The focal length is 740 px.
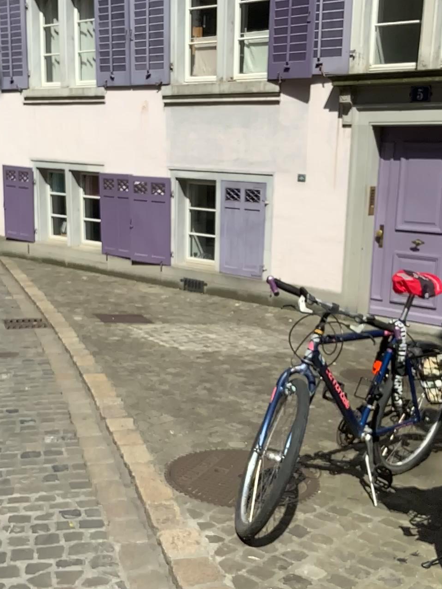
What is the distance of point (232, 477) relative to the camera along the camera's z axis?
135 inches

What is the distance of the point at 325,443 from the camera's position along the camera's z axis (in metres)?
3.84

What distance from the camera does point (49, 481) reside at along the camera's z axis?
3.43 m

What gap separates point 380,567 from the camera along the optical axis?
2655mm

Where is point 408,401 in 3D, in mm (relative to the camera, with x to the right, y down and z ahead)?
(842, 482, 3278)

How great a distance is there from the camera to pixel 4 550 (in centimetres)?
274

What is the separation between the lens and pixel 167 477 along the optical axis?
3414 mm

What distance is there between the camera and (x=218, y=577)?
8.29 ft

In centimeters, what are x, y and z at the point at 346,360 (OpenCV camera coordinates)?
(54, 28, 314)

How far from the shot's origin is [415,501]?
10.7ft

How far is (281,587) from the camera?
2.47 m

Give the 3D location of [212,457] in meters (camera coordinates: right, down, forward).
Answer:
(-0.05, 0.82, 3.68)
